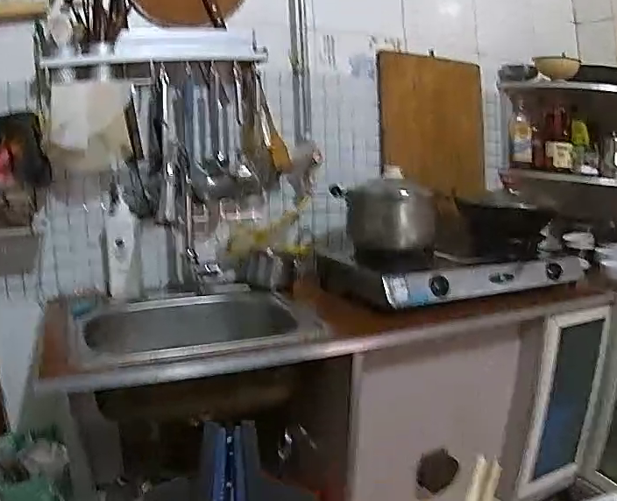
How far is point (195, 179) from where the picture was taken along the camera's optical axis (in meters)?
1.36

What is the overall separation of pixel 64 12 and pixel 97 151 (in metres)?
0.41

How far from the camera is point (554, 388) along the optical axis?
1374 mm

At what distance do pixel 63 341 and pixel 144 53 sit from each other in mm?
747

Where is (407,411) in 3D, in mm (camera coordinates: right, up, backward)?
(239, -370, -1223)

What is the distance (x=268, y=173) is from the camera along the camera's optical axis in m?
1.47

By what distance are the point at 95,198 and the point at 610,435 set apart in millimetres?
1685

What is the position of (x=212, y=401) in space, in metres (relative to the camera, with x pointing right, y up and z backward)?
(-0.189, -0.302, -1.043)

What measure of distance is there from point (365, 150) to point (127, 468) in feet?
3.84

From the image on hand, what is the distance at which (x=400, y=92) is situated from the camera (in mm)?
1671

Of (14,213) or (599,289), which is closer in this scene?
(14,213)

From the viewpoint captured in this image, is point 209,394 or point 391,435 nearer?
point 209,394

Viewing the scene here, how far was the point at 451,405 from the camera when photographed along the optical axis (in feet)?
4.26

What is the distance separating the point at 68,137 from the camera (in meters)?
1.14

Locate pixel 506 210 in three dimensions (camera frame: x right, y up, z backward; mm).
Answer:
(547, 118, -1428)

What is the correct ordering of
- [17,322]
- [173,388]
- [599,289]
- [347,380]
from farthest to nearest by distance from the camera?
[599,289]
[17,322]
[347,380]
[173,388]

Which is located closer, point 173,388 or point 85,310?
point 173,388

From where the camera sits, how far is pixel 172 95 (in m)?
1.34

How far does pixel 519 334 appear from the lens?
1363mm

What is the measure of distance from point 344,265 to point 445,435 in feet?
1.67

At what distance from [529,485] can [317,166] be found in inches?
44.55

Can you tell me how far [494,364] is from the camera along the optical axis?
1339 millimetres

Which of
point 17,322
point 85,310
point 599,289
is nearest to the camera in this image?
point 85,310
